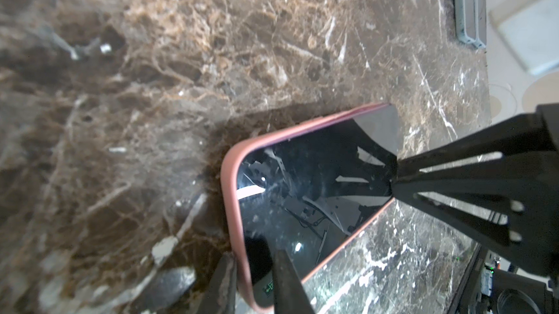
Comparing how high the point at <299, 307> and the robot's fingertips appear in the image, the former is lower.
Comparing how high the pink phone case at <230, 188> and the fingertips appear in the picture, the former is higher.
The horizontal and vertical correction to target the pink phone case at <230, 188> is 0.9 centimetres to the left and 3.2 centimetres up.
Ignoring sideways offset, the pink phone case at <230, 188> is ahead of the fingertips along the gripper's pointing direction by 0.9 centimetres.
